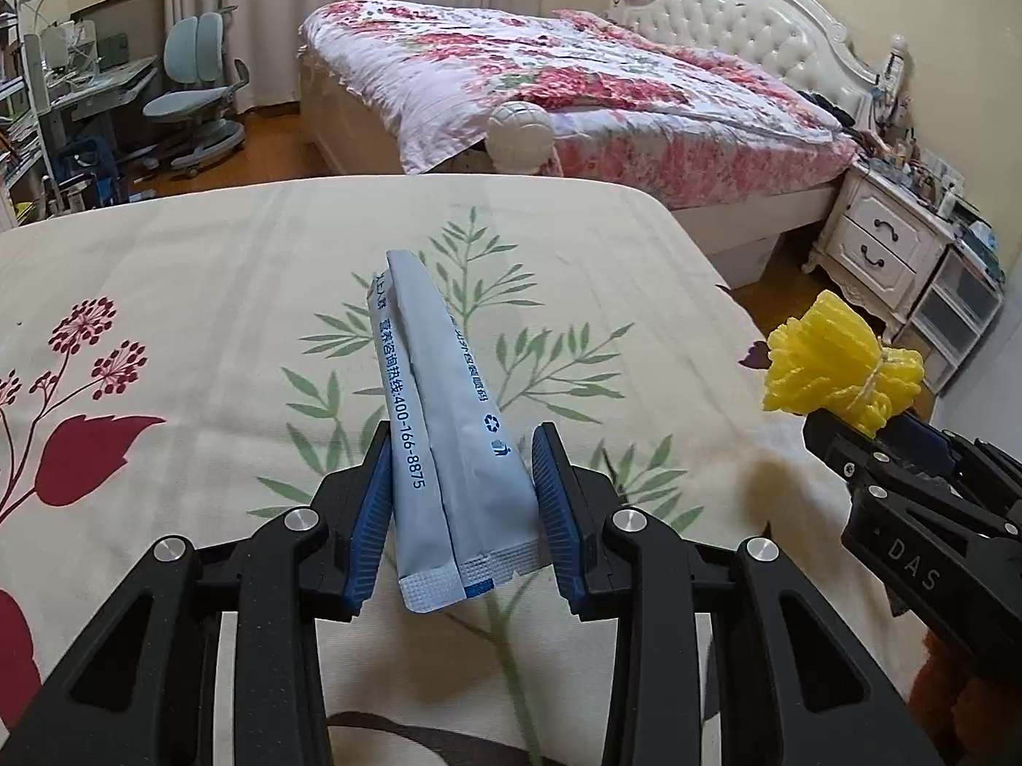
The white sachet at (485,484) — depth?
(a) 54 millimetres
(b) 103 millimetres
(b)
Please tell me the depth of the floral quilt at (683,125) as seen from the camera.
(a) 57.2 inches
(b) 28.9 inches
(b)
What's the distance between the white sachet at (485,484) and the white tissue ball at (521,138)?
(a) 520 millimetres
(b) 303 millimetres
(a)
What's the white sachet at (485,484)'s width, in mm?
19 millimetres
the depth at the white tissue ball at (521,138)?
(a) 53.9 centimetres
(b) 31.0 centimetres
(a)
